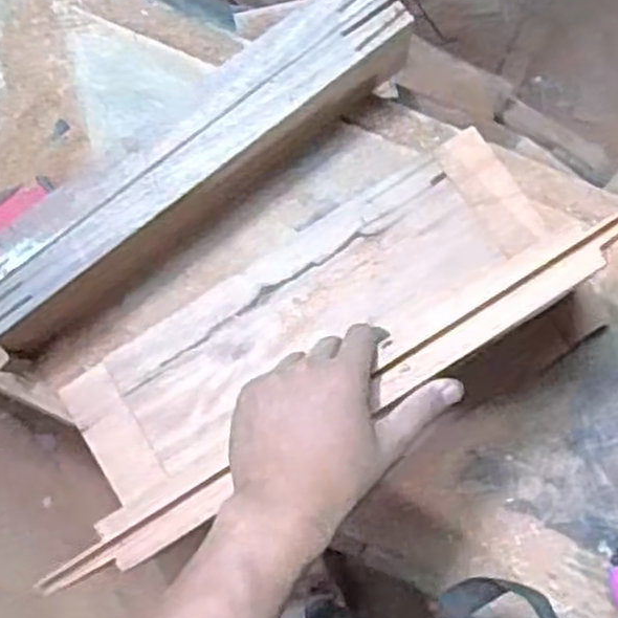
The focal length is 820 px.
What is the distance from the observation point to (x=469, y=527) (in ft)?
2.44

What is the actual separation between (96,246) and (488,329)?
13.69 inches

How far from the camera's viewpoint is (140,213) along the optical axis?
2.302 ft

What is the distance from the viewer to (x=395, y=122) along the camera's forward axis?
821 mm

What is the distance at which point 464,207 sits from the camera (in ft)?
2.47

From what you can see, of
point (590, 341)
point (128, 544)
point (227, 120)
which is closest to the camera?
point (128, 544)

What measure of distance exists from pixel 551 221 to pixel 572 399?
0.554ft

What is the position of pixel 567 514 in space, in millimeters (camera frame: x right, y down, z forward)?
(229, 182, 745)

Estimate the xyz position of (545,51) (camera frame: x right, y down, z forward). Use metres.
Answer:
(0.536, -0.584, 1.849)

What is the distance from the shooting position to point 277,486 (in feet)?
1.50

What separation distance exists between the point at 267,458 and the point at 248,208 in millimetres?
382

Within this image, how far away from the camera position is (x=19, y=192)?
0.81m

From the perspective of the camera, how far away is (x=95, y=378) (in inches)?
30.05

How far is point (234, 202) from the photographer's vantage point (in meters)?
0.81

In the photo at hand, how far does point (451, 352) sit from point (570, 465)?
0.30 m

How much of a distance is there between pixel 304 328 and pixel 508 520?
0.25 meters

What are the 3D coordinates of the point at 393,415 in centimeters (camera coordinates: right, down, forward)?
(5.1, 6.4, 50.1)

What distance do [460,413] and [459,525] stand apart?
0.329ft

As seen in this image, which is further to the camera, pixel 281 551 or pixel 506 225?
pixel 506 225

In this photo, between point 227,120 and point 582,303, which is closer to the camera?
point 227,120

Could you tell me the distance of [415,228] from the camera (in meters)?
0.76

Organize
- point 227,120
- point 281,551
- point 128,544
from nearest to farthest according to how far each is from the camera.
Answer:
point 281,551 → point 128,544 → point 227,120
